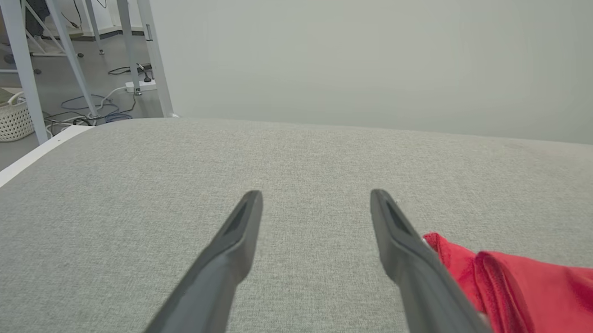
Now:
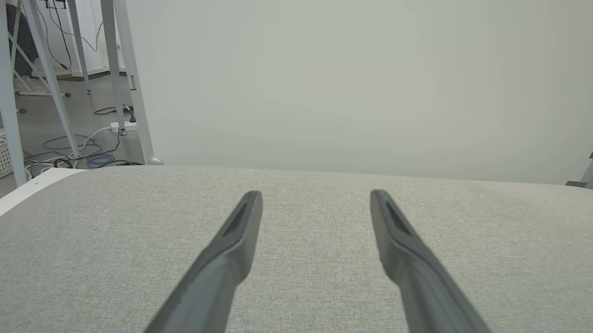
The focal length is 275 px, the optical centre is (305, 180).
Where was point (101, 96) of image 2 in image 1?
[114, 56]
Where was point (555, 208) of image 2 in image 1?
out of view
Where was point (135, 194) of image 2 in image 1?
[161, 143]
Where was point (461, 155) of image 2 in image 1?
[496, 113]
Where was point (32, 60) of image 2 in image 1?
[43, 19]
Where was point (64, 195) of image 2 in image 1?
[90, 145]
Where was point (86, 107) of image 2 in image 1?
[100, 67]
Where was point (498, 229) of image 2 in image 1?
[543, 185]
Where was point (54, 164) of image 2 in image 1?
[74, 123]
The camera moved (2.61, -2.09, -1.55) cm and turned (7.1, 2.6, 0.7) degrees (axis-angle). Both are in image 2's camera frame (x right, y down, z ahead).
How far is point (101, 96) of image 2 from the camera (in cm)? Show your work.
Same point in image 1: (114, 56)
Lens distortion: small
With the camera's turn undone = (114, 56) rotated by (-7.1, -2.6, -0.7) degrees = (103, 94)
Parallax in x = 103 − 101 = 2 px, too small to triangulate
Depth by eye ≈ 213.8 cm
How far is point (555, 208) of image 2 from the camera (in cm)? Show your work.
Same point in image 1: out of view, so can't triangulate
Depth by eye ≈ 44.1 cm
